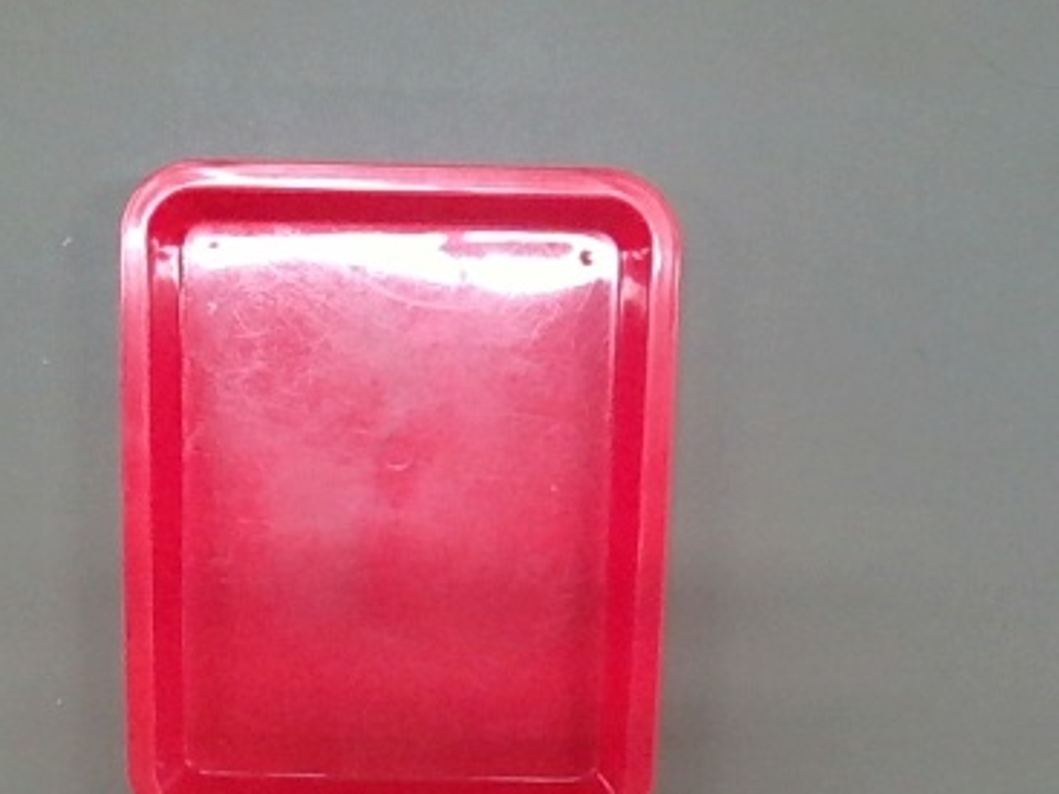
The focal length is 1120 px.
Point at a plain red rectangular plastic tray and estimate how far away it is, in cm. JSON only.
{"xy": [402, 371], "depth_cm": 56.1}
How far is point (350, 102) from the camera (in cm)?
54.6
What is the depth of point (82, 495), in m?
0.570
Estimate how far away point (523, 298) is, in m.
0.556
